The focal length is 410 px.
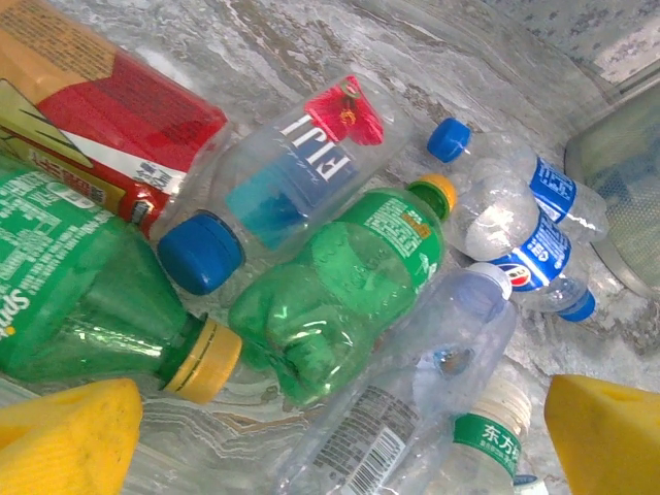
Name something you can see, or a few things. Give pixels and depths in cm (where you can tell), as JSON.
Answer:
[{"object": "Fiji bottle", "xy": [278, 186], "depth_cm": 17.5}, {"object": "red carton", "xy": [103, 113], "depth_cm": 14.1}, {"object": "clear bottle", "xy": [413, 402]}, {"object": "crushed green bottle", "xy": [340, 289], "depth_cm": 17.0}]

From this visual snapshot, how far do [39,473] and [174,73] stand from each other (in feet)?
0.71

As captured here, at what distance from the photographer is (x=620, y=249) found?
0.40 metres

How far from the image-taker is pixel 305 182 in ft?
0.59

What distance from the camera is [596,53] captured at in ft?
2.05

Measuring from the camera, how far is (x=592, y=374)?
344 mm

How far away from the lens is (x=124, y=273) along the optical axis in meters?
0.13

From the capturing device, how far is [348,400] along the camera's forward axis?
0.18 meters

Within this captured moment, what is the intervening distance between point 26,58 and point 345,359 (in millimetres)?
156

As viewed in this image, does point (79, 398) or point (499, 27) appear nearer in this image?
point (79, 398)

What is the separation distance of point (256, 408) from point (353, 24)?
0.986ft

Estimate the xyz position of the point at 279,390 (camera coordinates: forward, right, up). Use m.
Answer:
(0.200, -0.027, -0.070)

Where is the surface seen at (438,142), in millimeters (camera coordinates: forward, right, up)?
(298, 77, 78)

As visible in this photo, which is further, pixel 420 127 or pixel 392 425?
pixel 420 127

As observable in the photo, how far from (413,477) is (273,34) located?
0.914 feet

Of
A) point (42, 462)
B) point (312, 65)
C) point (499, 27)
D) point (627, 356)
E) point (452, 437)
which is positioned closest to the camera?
point (42, 462)

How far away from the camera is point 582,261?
292 millimetres

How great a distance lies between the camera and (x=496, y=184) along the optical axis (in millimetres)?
254
